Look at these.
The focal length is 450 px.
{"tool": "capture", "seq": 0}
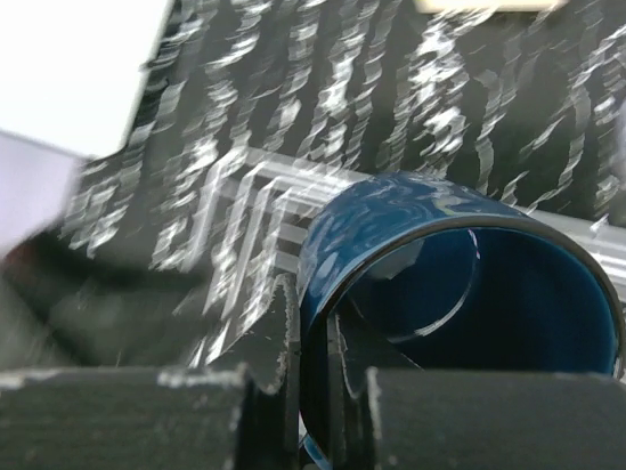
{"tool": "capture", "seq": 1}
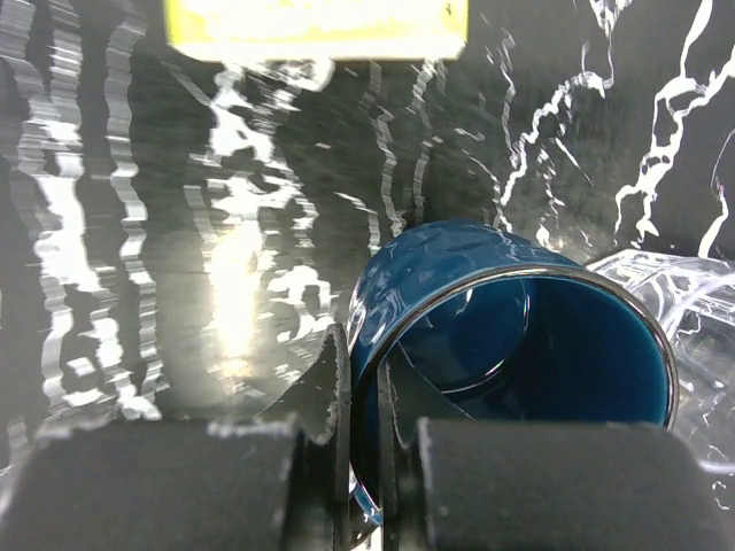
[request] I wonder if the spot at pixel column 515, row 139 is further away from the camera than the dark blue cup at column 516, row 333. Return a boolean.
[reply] true
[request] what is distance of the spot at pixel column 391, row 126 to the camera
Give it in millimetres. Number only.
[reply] 232
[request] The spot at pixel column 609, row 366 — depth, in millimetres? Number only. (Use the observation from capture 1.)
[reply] 140
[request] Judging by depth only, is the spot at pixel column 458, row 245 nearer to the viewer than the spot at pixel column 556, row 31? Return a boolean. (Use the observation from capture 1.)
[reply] true
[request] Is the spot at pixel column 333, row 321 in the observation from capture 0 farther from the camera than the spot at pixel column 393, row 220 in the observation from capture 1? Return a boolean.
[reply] false
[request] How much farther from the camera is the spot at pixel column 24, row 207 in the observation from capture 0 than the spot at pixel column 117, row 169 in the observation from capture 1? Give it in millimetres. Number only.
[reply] 417
